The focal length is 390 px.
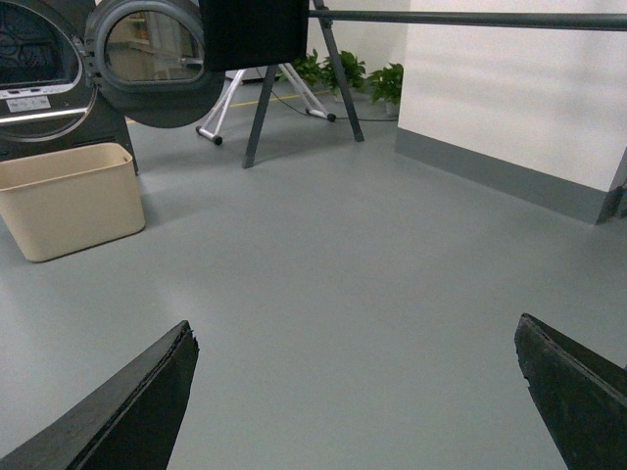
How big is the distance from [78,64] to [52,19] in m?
0.132

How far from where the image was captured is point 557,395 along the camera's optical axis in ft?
0.278

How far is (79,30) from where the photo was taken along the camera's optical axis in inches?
45.37

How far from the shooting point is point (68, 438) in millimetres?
63

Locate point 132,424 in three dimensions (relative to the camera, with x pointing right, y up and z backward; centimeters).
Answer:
(-3.3, -3.4, -7.1)

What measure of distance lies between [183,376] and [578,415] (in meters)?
0.086

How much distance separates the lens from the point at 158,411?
8.0cm

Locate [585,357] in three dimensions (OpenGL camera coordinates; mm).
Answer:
(56, -24, -80)

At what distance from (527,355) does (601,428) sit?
0.022 meters

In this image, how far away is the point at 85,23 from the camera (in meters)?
1.147

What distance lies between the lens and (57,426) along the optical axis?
66 mm

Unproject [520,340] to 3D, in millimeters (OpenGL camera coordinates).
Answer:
(52, -25, -97)

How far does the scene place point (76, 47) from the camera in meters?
1.161

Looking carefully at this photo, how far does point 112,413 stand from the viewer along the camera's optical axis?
0.068 metres

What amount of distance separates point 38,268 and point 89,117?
0.523 m

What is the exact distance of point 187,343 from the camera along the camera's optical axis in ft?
0.303
